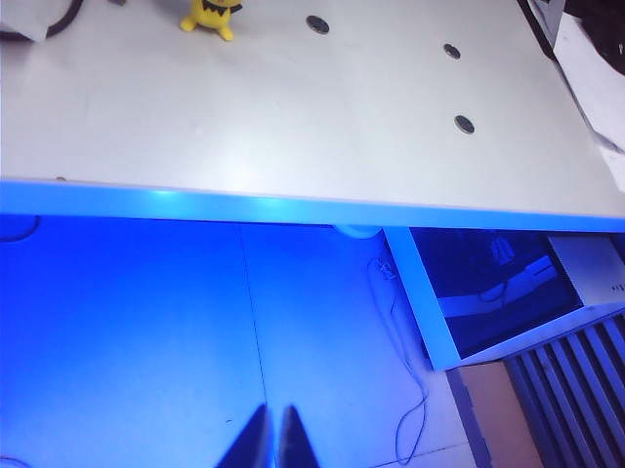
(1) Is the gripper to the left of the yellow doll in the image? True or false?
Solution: False
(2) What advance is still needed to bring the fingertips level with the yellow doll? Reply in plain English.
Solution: Close to 9.0 in.
